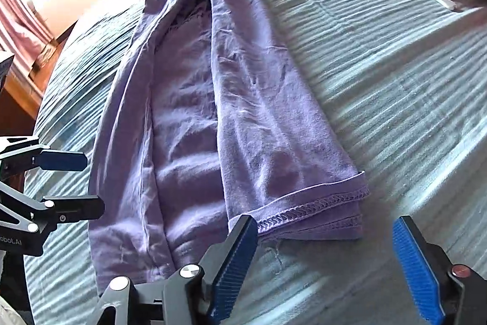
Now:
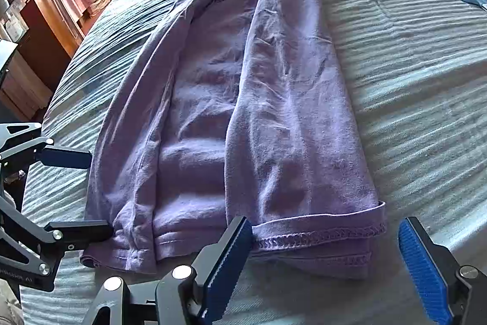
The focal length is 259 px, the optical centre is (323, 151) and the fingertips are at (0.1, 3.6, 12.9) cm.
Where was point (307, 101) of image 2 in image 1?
[278, 103]
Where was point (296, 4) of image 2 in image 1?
[248, 20]
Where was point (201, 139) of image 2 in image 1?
[192, 155]
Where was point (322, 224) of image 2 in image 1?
[317, 194]
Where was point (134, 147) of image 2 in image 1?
[128, 178]
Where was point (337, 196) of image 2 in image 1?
[323, 172]
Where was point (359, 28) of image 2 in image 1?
[309, 31]
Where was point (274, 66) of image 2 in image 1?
[241, 80]
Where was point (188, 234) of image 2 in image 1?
[202, 240]
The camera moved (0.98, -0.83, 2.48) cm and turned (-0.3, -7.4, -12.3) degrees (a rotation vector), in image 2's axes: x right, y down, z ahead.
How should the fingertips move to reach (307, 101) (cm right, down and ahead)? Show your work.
Same point in image 1: (278, 103)
Lens distortion: small
With the camera's turn undone = (278, 103) rotated by (0.3, 7.4, 12.3) degrees = (323, 97)
Shift in x = 323 − 307 = 16 px
Pixels from centre = 323 − 323 = 0 px
Depth = (focal length × move right − pixels from centre × move ahead) / shift = (259 × 0.98 − 0 × 2.48) / 16 = (253.82 − 0) / 16 = 253.82 / 16 = 15.9 cm
Right of the camera = (x − centre x) × depth / focal length = (307 − 323) × 15.9 / 259 = -1.0 cm
Down from the camera = (y − centre y) × depth / focal length = (101 − 151) × 15.9 / 259 = -3.1 cm
From the fingertips = (right, down, depth) − fingertips = (-1.0, -3.1, 15.9) − (0.1, 3.6, 12.9) = (-1.1, -6.7, 3.0) cm
Would closing now pinch that exact spot? no
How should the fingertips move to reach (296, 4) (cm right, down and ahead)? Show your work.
Same point in image 1: (248, 20)
Lens distortion: too large to triangulate
Estimated depth ≈ 22.7 cm
Right of the camera ≈ -2.7 cm
Down from the camera ≈ -14.6 cm
From the fingertips = (right, down, depth) − fingertips = (-2.7, -14.6, 22.7) − (0.1, 3.6, 12.9) = (-2.8, -18.2, 9.8) cm
Would closing now pinch that exact spot? no
